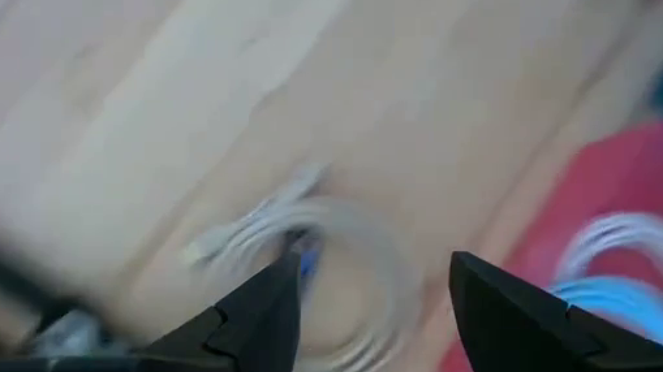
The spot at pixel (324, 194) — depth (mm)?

323

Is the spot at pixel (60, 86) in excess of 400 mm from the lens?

no

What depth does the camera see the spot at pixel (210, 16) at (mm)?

313

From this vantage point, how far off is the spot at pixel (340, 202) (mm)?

323

